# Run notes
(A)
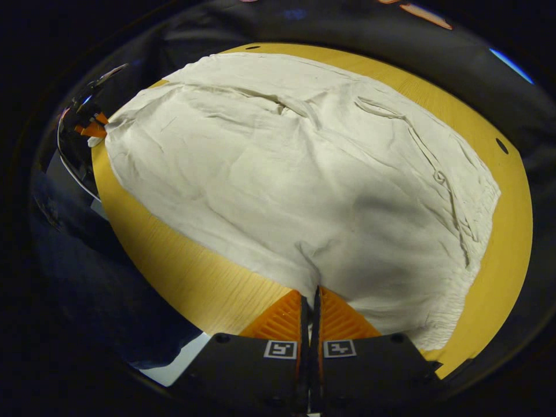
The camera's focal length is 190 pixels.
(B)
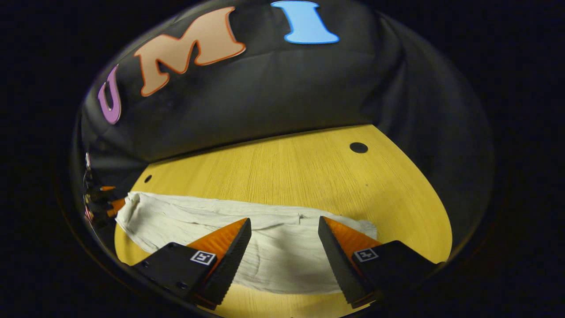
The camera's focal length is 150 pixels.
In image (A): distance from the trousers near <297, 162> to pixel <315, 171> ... 2.2 cm
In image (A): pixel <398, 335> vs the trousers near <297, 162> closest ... Pixel <398, 335>
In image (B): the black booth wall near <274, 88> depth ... 36.8 cm
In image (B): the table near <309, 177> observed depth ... 33.0 cm
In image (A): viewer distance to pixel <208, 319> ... 14.0 cm
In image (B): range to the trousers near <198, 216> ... 26.9 cm
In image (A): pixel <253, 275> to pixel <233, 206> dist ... 7.4 cm
